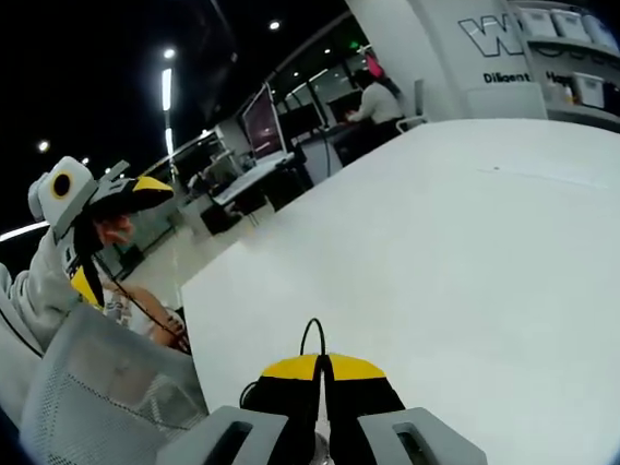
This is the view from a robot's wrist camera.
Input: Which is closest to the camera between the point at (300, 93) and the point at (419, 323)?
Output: The point at (419, 323).
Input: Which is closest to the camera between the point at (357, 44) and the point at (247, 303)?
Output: The point at (247, 303).
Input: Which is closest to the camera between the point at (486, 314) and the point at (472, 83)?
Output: The point at (486, 314).
